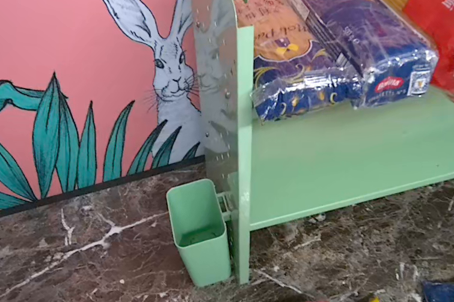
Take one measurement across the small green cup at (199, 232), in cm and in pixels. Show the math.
Real size ~ 12.5 cm
Edges: (186, 184), (213, 283)
Size in pixels = sqrt((213 - 186)**2 + (283 - 184)**2) = 103 px
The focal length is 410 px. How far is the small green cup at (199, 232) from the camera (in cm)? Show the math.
Depth = focal length * real size / size in pixels = 410 * 12.5 / 103 = 49.8 cm
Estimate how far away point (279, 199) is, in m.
0.47
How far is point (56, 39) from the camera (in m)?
0.53
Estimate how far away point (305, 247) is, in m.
0.58
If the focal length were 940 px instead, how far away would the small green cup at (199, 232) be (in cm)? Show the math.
Depth = focal length * real size / size in pixels = 940 * 12.5 / 103 = 114.1 cm
